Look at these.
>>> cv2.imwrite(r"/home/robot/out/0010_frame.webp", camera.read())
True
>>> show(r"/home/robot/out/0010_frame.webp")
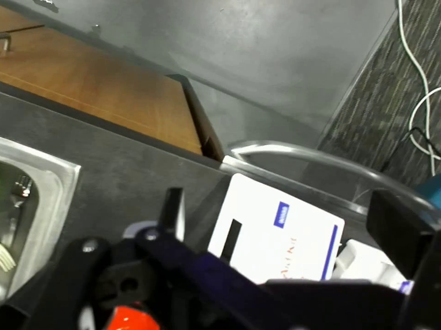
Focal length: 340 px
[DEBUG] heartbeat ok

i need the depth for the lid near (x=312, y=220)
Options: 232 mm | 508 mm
508 mm
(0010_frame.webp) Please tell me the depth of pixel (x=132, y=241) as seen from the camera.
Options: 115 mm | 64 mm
115 mm
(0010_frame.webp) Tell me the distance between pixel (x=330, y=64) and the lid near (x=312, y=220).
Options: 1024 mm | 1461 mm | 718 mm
1024 mm
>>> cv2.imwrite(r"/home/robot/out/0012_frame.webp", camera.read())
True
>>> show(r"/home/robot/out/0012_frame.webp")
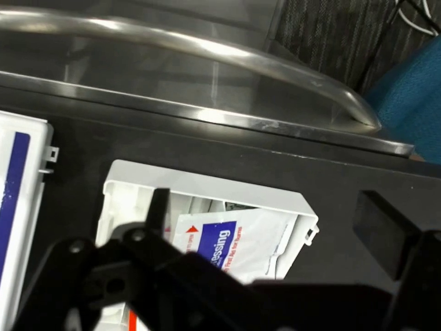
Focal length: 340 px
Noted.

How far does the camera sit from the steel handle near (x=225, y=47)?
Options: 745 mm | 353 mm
353 mm
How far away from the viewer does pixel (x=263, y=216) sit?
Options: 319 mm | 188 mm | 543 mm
319 mm
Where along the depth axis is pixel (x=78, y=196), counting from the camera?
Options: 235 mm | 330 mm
330 mm
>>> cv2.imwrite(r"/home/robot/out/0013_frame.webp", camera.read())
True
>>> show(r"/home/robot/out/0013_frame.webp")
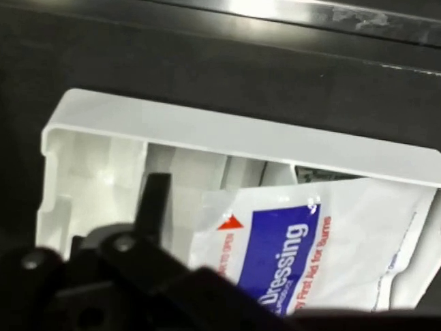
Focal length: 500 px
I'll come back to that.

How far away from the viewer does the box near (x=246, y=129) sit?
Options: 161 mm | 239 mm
239 mm
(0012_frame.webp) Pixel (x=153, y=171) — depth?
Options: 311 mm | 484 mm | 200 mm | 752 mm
311 mm
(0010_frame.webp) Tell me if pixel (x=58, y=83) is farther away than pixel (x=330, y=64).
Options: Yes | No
No
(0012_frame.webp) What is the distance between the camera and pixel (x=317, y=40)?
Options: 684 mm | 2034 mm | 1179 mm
1179 mm
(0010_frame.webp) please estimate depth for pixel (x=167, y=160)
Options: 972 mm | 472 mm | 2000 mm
472 mm
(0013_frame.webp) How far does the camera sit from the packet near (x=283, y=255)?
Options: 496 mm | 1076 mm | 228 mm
228 mm
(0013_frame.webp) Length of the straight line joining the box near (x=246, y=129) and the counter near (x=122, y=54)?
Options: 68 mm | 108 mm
68 mm
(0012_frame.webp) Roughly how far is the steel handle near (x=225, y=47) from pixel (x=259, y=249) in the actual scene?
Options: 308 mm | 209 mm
209 mm
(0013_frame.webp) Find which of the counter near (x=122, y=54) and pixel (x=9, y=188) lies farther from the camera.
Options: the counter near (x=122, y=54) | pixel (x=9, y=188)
pixel (x=9, y=188)
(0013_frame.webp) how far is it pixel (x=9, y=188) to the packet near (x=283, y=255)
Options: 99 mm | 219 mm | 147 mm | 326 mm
147 mm
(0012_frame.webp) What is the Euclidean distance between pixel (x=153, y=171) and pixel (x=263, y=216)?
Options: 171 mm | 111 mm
111 mm
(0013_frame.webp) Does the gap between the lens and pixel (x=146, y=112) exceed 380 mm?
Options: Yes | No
No
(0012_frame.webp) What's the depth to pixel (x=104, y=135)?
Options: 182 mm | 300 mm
300 mm
